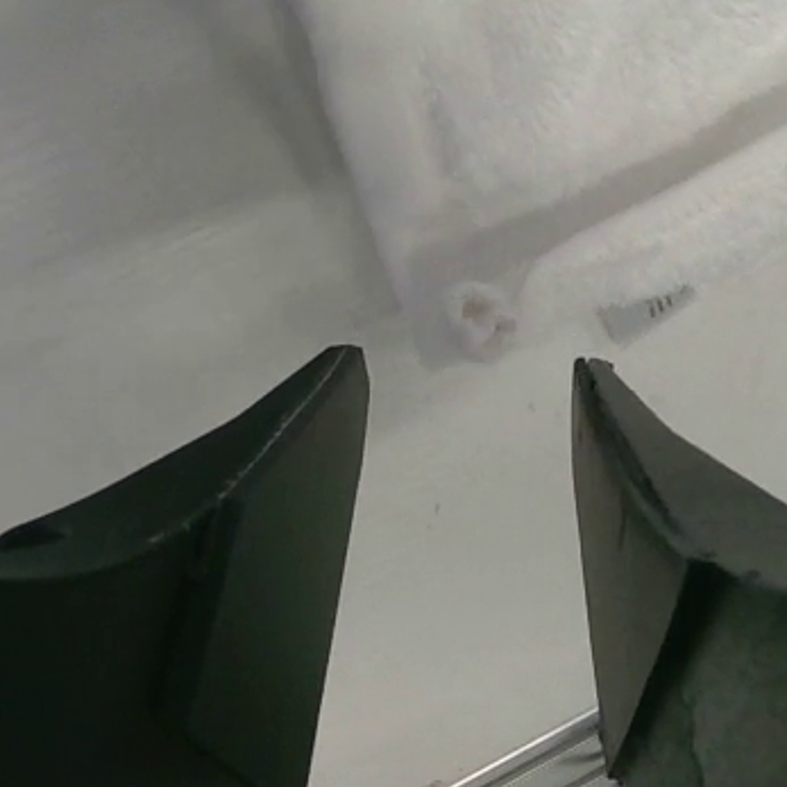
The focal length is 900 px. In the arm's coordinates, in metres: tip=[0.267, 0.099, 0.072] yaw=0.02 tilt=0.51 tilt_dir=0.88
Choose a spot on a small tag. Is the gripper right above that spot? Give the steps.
Small tag: at (645, 307)
Going straight down, the gripper lands at: (387, 232)
Offset right in the picture ≈ 0.067 m
Offset up in the picture ≈ -0.033 m
Picture right, in the arm's axes = (cos(yaw), sin(yaw)) = (cos(0.02), sin(0.02)) = (1.000, 0.020)
Picture up, in the arm's axes = (-sin(yaw), cos(yaw)) = (-0.020, 1.000)
Move = offset right × picture right + offset up × picture up = 0.067 × (1.000, 0.020) + (-0.033) × (-0.020, 1.000) = (0.068, -0.032) m
New position = tip + move = (0.267, 0.099) + (0.068, -0.032) = (0.335, 0.067) m
Length of the move = √(0.068² + (-0.032)²) = 0.075 m
Lined up (within 0.02 m)? 0.075 ≥ 0.02, so no
